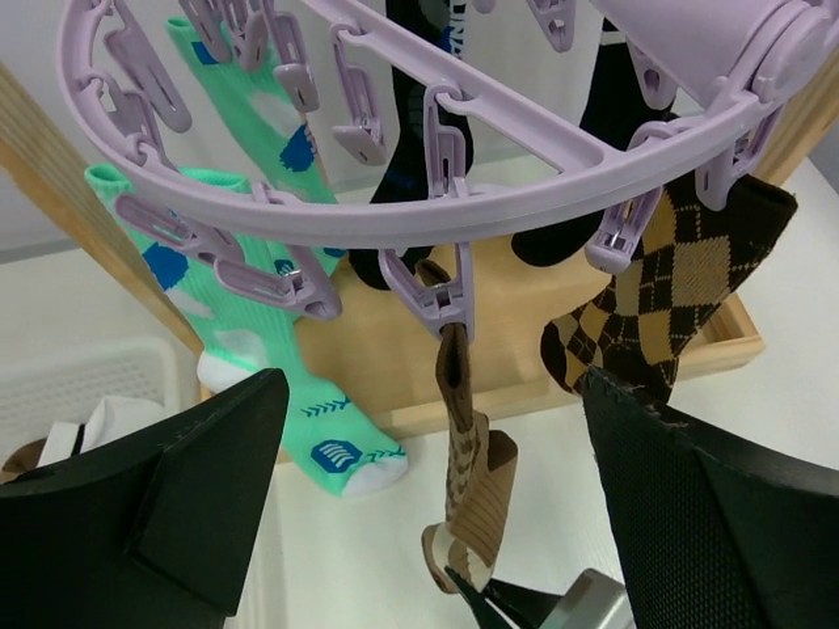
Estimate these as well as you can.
If I wanted my jaws lined up with the lilac plastic peg @ column 129, row 46, how far would I slide sideways (inches)? Tell me briefly.
About 6.2 inches to the left.

Lateral offset, tool tip to the diamond-patterned sock @ column 698, row 252 (inches)? Tell me briefly.
Maybe 5.0 inches to the right.

gripper pushed 10 inches where it points... still short of the lilac plastic peg @ column 129, row 46? (yes/no)
No

After going 2 inches forward, am I still short of the soft mint-green sock @ column 331, row 438? (yes/no)
Yes

Is the soft mint-green sock @ column 331, row 438 further left than the gripper is? (yes/no)
Yes

what's the forward distance to the diamond-patterned sock @ column 698, row 252 from the fingertips along the approach axis
Measure in inches. Tell me briefly.
Estimated 3.8 inches.

